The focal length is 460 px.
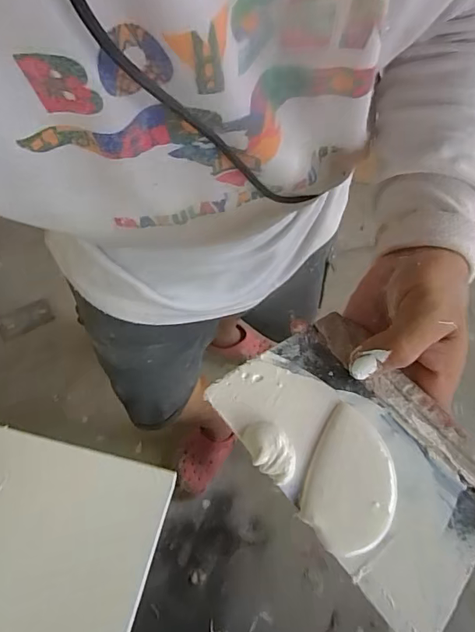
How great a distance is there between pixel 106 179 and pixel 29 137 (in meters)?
0.05

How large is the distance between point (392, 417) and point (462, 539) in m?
0.06

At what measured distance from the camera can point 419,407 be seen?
246mm

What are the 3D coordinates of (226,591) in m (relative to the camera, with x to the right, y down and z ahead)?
(-0.023, 0.616, 1.035)

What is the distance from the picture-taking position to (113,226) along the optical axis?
349 millimetres

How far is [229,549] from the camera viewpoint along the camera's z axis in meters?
1.07

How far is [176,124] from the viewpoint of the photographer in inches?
10.06

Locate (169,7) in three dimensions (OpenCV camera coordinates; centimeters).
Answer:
(-2.7, -12.3, 17.9)

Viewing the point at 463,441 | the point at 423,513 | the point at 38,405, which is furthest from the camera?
the point at 38,405

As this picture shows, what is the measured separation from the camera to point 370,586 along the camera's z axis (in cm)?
19.3

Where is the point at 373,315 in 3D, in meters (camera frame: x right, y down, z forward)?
(0.087, -0.001, 0.289)

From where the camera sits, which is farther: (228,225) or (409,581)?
(228,225)

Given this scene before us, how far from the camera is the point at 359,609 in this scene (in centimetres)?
101.0

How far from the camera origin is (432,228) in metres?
0.29

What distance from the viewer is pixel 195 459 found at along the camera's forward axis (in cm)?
111.8

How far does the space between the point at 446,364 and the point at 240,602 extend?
0.99 m

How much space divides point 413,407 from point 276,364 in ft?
0.26

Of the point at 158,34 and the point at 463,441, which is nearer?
the point at 158,34

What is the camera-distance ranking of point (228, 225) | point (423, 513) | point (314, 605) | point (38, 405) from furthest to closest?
point (38, 405)
point (314, 605)
point (228, 225)
point (423, 513)

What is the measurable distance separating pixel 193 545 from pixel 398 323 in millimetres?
1002

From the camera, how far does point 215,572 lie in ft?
3.45

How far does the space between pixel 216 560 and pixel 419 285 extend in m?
1.01

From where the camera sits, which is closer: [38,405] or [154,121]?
[154,121]
